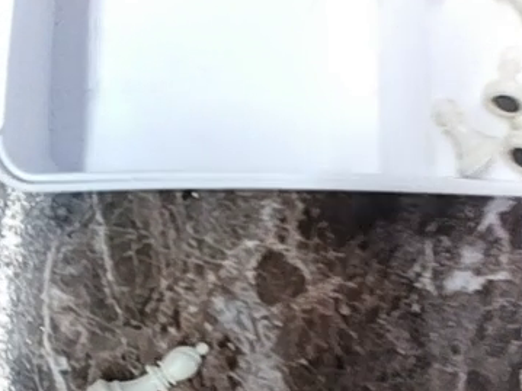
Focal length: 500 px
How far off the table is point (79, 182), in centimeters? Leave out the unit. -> 4.0
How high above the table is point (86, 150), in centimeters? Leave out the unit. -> 0.0
